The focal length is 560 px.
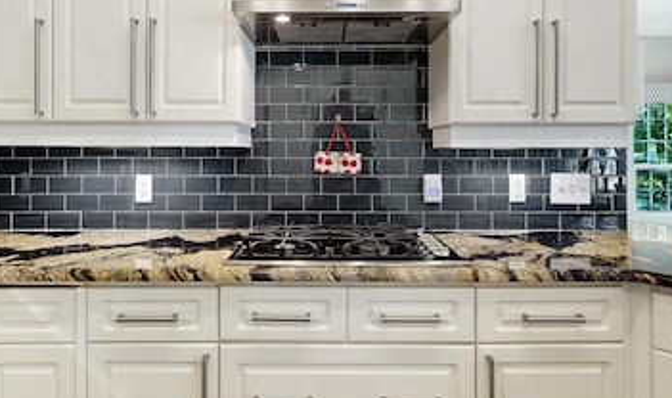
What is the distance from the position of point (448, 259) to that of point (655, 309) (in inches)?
22.9

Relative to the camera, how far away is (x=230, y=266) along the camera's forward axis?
1.64 meters

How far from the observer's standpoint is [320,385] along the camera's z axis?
5.46ft

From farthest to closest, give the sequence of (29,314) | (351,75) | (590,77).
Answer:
1. (351,75)
2. (590,77)
3. (29,314)

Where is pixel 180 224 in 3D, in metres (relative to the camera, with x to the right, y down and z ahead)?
(-0.64, 0.10, 2.29)

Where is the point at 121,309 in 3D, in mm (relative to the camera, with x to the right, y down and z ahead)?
(-616, 310, 1626)

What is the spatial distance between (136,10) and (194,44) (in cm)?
23

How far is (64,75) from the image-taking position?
188cm

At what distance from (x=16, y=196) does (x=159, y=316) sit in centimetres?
108

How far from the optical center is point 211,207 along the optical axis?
7.52 ft

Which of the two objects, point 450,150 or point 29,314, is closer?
point 29,314

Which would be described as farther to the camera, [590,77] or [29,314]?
[590,77]

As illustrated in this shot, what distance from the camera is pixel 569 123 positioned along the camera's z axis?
196 cm

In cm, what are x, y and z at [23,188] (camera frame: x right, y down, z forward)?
(-127, -5, 226)

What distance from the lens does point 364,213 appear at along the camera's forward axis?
232 centimetres

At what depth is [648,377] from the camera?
1.66m

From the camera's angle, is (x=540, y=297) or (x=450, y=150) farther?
(x=450, y=150)

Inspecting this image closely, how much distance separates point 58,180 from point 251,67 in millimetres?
918

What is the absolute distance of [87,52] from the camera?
188cm

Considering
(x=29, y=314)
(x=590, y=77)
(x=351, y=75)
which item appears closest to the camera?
(x=29, y=314)

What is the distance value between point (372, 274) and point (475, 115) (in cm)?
71

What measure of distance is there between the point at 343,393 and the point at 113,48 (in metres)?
1.35

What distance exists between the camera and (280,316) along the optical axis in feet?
5.39
